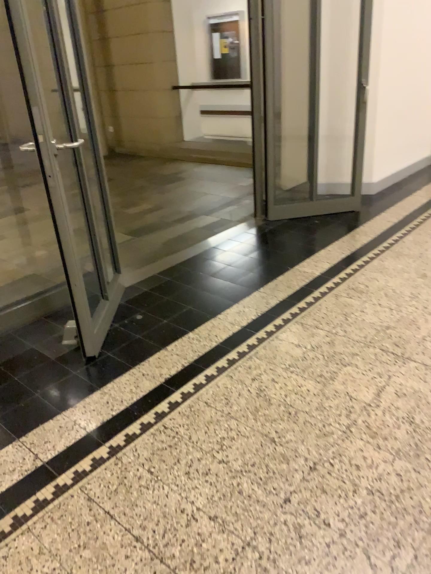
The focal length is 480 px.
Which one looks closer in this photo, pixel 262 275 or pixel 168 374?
pixel 168 374

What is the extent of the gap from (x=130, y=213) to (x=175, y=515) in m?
3.49

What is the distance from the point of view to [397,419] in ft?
6.22

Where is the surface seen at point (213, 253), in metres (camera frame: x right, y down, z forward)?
(-0.01, -0.21, 3.59)

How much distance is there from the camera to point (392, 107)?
4461 mm

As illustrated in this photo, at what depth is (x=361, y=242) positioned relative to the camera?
3.58 metres

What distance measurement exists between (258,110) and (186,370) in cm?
245

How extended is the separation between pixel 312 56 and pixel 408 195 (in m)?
1.56

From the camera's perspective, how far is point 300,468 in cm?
170

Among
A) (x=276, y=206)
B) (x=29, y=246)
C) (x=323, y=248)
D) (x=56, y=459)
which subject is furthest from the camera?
(x=276, y=206)

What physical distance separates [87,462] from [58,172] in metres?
1.18

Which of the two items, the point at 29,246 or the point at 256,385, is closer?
the point at 256,385

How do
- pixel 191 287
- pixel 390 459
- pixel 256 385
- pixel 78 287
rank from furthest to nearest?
pixel 191 287 → pixel 78 287 → pixel 256 385 → pixel 390 459

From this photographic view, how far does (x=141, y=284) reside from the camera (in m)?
3.17

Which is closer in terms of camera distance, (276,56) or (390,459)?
(390,459)

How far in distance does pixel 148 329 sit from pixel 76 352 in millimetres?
402

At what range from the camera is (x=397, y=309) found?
2.65 m

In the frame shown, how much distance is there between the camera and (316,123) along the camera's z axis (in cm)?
445

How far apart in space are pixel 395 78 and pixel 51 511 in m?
4.36

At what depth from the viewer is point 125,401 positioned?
211 centimetres

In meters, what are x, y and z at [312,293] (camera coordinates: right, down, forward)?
(0.59, 0.08, 2.90)

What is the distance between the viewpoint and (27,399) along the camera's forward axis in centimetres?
217

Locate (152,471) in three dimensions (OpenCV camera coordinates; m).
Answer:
(-0.23, 0.69, 1.74)
